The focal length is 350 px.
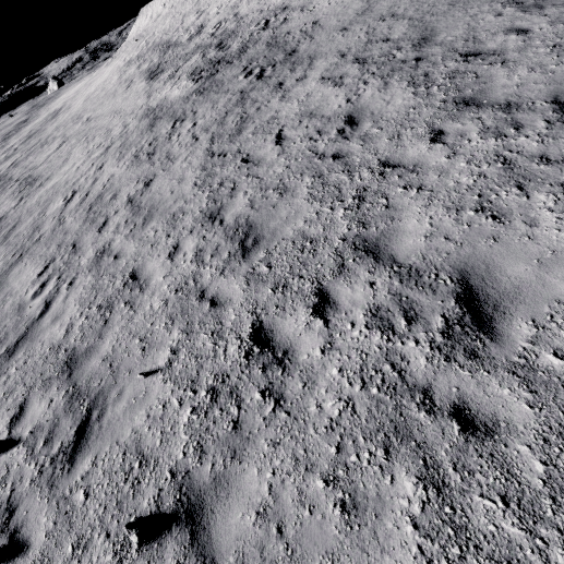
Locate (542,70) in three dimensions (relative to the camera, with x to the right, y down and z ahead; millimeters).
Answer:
(4934, -4007, 6562)

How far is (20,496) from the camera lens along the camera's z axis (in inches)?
199

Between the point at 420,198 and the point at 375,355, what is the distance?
2891 millimetres

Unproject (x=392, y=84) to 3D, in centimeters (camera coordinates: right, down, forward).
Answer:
(275, -493, 867)

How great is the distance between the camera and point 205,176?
9.68 m

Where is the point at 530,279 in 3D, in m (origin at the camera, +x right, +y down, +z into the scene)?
(2.89, -0.03, 4.04)

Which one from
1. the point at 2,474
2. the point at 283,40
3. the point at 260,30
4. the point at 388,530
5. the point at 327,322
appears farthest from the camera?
the point at 260,30

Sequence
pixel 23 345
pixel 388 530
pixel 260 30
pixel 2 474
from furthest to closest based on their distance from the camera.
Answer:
1. pixel 260 30
2. pixel 23 345
3. pixel 2 474
4. pixel 388 530

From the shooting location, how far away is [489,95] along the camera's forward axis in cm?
673

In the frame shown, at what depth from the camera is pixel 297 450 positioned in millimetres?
3872

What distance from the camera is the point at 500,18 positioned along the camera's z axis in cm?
867

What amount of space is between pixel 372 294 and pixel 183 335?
10.3ft

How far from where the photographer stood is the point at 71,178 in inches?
629

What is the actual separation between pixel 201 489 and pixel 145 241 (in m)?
6.20

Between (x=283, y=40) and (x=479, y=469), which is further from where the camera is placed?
(x=283, y=40)

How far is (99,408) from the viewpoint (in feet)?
18.2

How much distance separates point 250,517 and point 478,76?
890 centimetres

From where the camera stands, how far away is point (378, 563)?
9.79ft

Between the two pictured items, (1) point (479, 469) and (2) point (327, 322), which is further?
(2) point (327, 322)

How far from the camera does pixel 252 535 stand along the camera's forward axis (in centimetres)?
351

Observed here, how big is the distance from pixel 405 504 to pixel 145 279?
6.24 metres

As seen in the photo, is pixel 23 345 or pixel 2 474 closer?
pixel 2 474

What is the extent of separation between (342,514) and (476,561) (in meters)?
1.11
